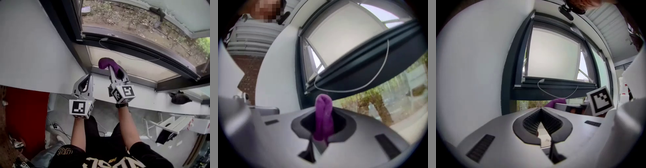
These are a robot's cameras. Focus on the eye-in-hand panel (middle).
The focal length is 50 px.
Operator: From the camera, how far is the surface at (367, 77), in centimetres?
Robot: Roughly 10.3 cm from the viewpoint.
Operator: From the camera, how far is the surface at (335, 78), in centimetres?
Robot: Roughly 15.4 cm from the viewpoint.
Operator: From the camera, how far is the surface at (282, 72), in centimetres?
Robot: Roughly 27.2 cm from the viewpoint.
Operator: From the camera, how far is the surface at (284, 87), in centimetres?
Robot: Roughly 25.7 cm from the viewpoint.
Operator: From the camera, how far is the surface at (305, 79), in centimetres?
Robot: Roughly 29.1 cm from the viewpoint.
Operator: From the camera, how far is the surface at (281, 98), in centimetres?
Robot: Roughly 21.8 cm from the viewpoint.
